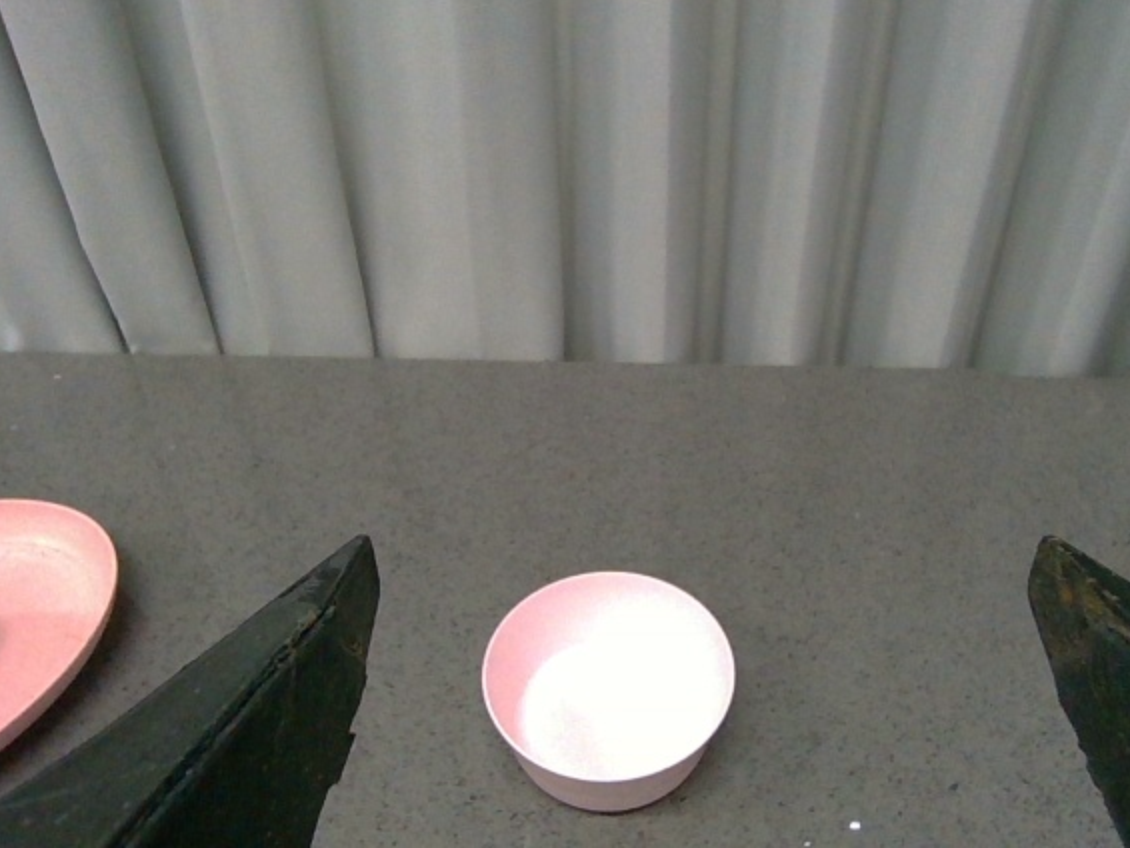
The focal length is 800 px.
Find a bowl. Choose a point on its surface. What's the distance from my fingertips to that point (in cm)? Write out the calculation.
Where the fingertips would meet: at (685, 556), depth: about 10.0 cm
Bowl: at (607, 687), depth: about 42.4 cm
Forward = object depth - fingertip depth = 42.4 - 10.0 = 32.4 cm
Right of the fingertips: about -1.6 cm
Down from the fingertips: about 14.3 cm
Distance = sqrt(forward^2 + right^2 + down^2) = sqrt(32.4^2 + (-1.6)^2 + 14.3^2) = 35.5 cm
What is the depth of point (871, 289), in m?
0.733
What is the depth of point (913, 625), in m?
0.463
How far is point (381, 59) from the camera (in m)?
0.598
